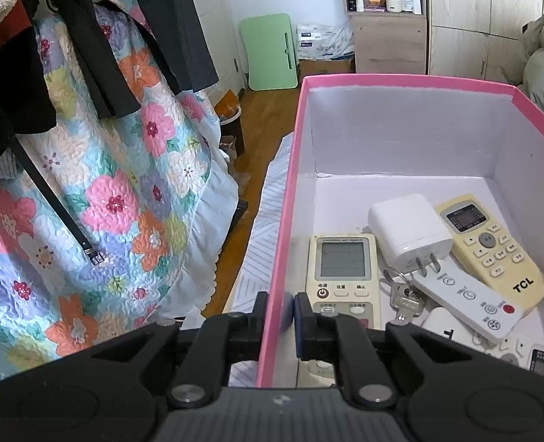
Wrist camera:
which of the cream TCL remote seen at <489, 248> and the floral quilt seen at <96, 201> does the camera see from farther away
floral quilt

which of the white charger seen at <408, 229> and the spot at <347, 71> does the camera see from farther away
spot at <347, 71>

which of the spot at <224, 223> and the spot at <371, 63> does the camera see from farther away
spot at <371, 63>

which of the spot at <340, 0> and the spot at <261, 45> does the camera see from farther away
spot at <261, 45>

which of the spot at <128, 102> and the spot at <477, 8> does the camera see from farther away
spot at <477, 8>

